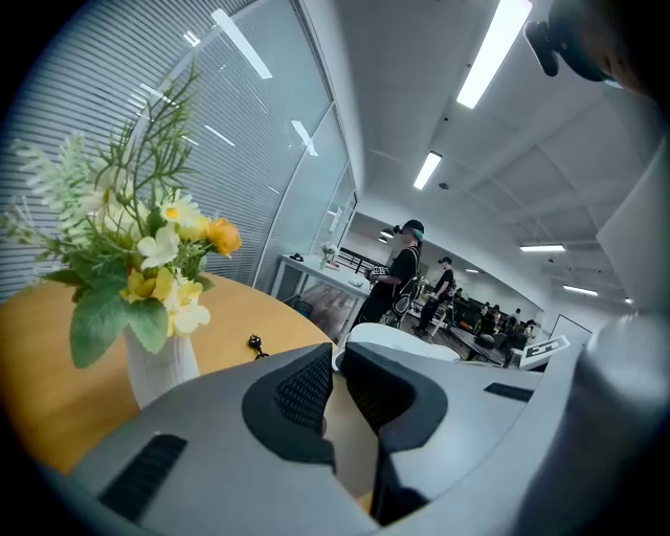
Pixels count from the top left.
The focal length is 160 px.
Which of these two is further from the camera: point (386,242), point (293,333)? Use a full sentence.
Answer: Of point (386,242) and point (293,333), the more distant from the viewpoint is point (386,242).
In this picture, how far from the camera is point (330,151)? A rough figure will do. Use a full sentence.
Answer: Point (330,151) sits 1.5 m from the camera.
Which one's nearer, point (417,166) or point (440,254)? Use a full sentence.
Answer: Comparing point (417,166) with point (440,254), the nearer to the camera is point (417,166).
Estimate depth: point (446,194). A rough figure will do. Use a full sentence.
Answer: The z-distance from the camera to point (446,194) is 3.4 m.
How far does the camera sit from point (274,154)? A rough figure will do. Use a full sentence.
Answer: Along the camera's viewing axis, point (274,154) is 0.9 m out.
Point (274,154) and point (386,242): distance? A rough figure will do. Use a full sentence.
Answer: As the crow flies, point (274,154) to point (386,242) is 4.4 m.
